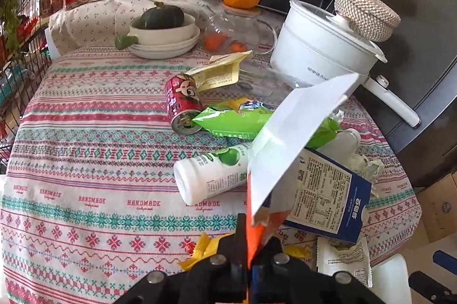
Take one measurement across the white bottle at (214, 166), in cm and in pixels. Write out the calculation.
Actual span ≈ 4.5 cm
Edge pixels: (211, 152), (222, 192)
Apparent span = √((222 − 211)² + (192 − 152)²) = 41 px
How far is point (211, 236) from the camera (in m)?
0.21
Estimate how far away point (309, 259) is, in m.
0.23
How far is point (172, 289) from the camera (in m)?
0.07
